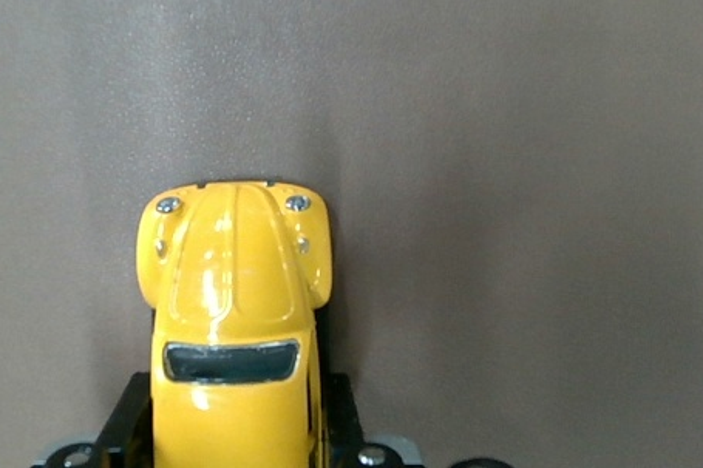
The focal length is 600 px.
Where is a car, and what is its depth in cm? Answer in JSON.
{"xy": [235, 272], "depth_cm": 13.3}
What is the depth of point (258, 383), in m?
0.129
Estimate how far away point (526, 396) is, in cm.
15.3
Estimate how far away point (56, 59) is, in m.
0.158
